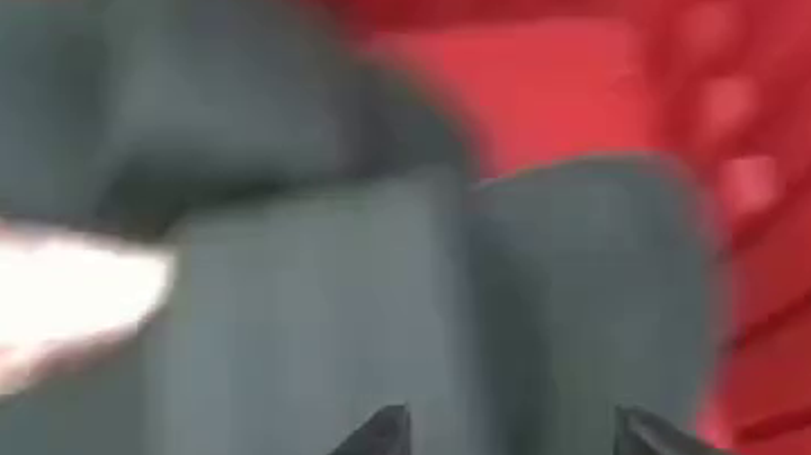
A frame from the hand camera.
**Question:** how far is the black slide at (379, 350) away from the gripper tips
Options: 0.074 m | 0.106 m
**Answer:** 0.074 m

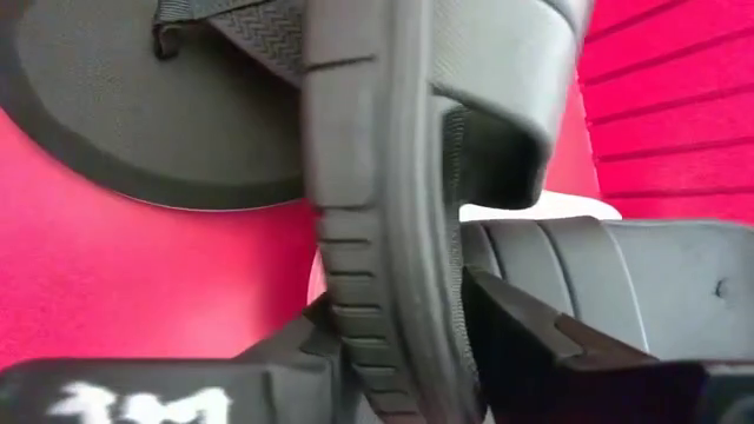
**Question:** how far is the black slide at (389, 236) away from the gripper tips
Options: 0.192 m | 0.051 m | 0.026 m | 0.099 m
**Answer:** 0.051 m

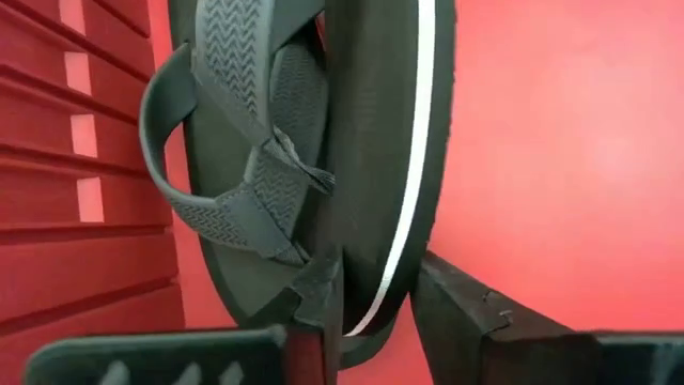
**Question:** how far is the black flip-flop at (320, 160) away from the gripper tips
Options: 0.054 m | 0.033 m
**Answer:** 0.054 m

